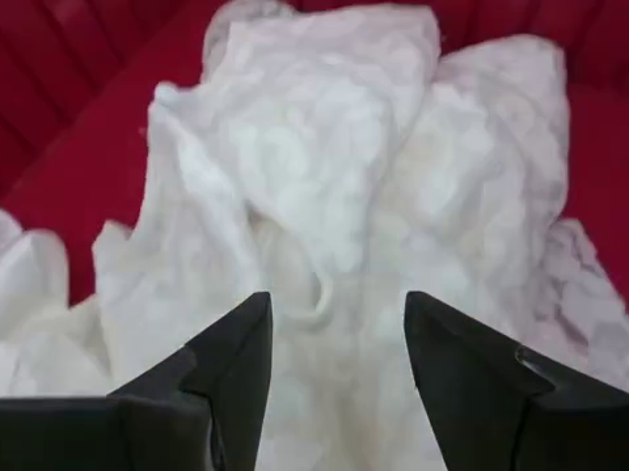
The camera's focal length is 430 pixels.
(1) Let me know the depth of the point at column 224, row 420.
A: 6 centimeters
B: 9 centimeters
Solution: A
(2) How far does the point at column 285, row 293 lie from the point of view of this shot?
A: 17 centimeters
B: 9 centimeters
Solution: A
(3) whats closer to the camera the point at column 590, row 288 or the point at column 493, row 75
A: the point at column 493, row 75
B: the point at column 590, row 288
Solution: B
(4) I'd like the distance from the camera to the point at column 371, row 162.
A: 30 centimeters
B: 18 centimeters
Solution: B
(5) distance from the point at column 285, row 293 to the point at column 224, row 420?
A: 5 centimeters
B: 20 centimeters
C: 40 centimeters
D: 10 centimeters
Solution: D
(6) Estimate depth: the point at column 16, row 136.
A: 23 centimeters
B: 8 centimeters
C: 41 centimeters
D: 13 centimeters
Solution: A
